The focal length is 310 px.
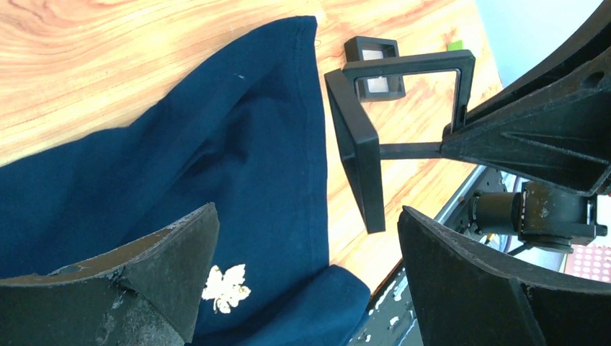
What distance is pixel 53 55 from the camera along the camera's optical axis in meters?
0.204

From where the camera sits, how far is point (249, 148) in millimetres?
260

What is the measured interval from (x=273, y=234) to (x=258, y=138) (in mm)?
88

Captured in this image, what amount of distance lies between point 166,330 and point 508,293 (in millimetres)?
95

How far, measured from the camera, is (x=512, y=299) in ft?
0.218

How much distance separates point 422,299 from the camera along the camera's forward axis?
0.385 feet

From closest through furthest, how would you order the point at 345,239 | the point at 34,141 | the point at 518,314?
the point at 518,314 → the point at 34,141 → the point at 345,239

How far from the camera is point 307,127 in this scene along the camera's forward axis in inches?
12.16

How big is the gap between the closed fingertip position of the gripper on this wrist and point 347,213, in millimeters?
196

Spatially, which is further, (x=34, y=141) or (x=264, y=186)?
(x=264, y=186)

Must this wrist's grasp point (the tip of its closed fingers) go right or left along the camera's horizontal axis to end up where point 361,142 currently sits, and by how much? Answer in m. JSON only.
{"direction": "right", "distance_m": 0.022}

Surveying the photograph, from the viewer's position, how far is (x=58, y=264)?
0.610ft

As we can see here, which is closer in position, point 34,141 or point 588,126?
point 588,126

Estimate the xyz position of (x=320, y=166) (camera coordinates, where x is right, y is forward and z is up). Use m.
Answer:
(0.009, 0.317, 0.010)

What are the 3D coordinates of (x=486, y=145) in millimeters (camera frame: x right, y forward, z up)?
(102, 180, 17)

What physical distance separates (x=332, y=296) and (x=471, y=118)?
19.4 centimetres

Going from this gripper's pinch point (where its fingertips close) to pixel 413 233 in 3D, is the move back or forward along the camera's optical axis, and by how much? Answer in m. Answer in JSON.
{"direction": "back", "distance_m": 0.022}

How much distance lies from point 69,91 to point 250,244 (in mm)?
172

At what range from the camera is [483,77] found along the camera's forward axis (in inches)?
20.96

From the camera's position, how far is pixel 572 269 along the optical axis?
2.160ft

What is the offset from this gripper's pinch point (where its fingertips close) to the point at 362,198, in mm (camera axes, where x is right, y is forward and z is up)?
(27, 5, 6)

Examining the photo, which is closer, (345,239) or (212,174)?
(212,174)

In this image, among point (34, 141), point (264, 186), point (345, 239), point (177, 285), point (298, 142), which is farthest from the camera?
point (345, 239)

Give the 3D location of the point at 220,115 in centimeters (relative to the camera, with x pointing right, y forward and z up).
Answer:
(-6.9, 23.5, 4.5)

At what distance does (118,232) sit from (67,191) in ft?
0.130

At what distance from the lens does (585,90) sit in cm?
13.6

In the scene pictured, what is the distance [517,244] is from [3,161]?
66.4cm
